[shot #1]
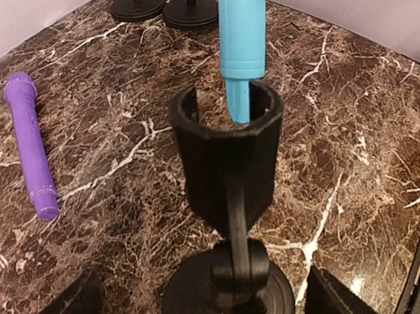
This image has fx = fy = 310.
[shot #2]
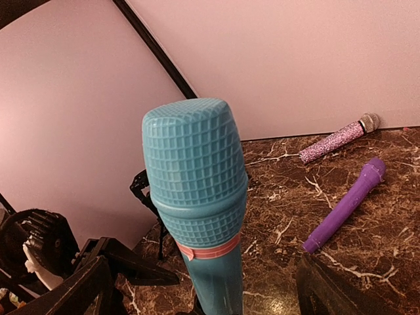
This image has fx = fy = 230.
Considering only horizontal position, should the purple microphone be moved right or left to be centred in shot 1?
Right.
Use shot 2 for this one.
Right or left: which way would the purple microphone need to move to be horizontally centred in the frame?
Left.
